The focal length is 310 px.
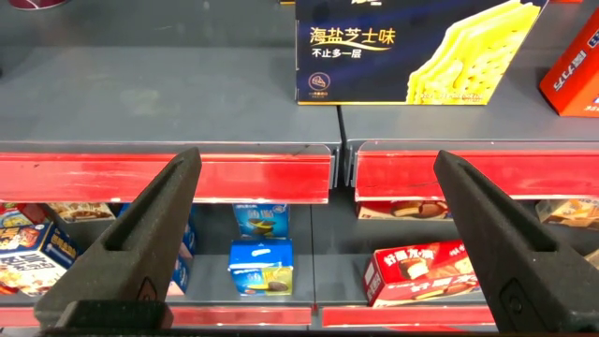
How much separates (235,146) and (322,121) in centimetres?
7.2

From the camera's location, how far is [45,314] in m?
0.06

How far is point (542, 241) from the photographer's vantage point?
8.1 cm

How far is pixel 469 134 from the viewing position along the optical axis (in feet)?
0.77

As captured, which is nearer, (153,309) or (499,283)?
(153,309)

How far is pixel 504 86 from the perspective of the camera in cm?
27.6

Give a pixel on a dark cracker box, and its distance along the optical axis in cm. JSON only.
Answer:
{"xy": [412, 51], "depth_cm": 22.1}

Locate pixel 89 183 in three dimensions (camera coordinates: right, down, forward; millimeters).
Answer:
(-162, 12, 235)

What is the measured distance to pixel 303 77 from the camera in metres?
0.24

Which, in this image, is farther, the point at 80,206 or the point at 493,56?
the point at 80,206

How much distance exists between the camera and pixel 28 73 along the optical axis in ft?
0.95

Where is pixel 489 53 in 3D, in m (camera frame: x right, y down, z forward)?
(0.139, -0.083, 0.221)

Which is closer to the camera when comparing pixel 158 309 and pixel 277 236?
pixel 158 309

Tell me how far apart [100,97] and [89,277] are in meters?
0.25

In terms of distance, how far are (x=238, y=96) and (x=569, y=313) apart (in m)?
0.25

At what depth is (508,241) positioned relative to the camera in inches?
3.21

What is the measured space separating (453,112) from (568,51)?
9.8 centimetres

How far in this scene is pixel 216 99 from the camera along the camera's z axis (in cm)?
26.4
